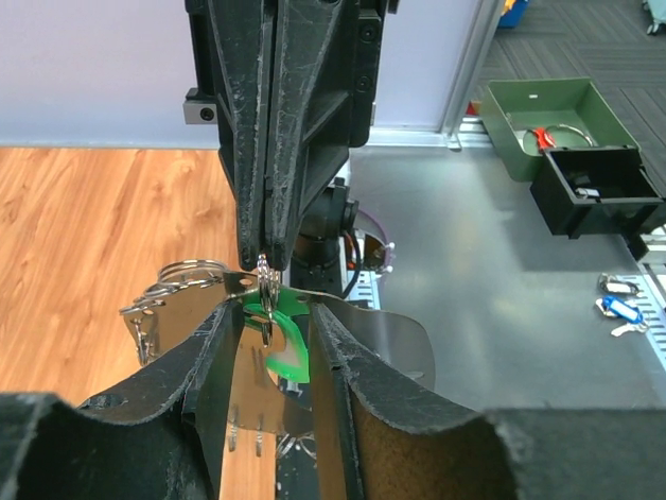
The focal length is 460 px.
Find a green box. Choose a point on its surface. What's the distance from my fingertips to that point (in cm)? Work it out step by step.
Where the fingertips would meet: at (270, 313), depth ≈ 14.9 cm
Green box: at (523, 103), depth ≈ 84.3 cm
Ahead = object depth - fingertip depth = 84.3 - 14.9 = 69.4 cm
Right of the fingertips ≈ 46.3 cm
Down from the fingertips ≈ -30.7 cm
Distance = sqrt(ahead^2 + right^2 + down^2) = sqrt(69.4^2 + 46.3^2 + (-30.7)^2) = 88.9 cm
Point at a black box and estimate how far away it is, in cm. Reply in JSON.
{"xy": [595, 170], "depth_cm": 71.9}
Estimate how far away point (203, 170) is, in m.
0.78
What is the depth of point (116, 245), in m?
0.67
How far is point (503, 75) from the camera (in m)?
2.49
